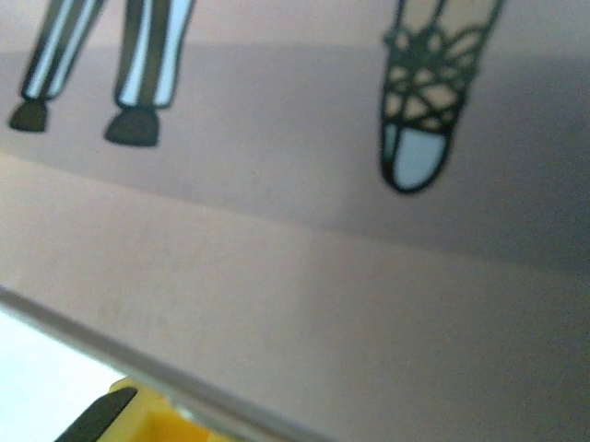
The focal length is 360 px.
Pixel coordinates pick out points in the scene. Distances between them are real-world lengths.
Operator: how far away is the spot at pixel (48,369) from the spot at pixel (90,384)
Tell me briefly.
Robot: Estimated: 0.026 m.
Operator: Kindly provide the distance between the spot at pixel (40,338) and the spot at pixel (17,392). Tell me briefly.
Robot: Estimated: 0.027 m.
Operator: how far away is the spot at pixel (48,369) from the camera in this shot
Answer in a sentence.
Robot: It's roughly 0.153 m from the lens.
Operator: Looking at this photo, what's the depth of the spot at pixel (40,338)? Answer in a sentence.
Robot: Its depth is about 0.157 m.
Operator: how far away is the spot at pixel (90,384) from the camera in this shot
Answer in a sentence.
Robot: It's about 0.143 m away.
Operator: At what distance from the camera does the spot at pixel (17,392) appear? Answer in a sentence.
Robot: Its depth is about 0.159 m.
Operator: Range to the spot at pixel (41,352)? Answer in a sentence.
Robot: Its depth is about 0.156 m.
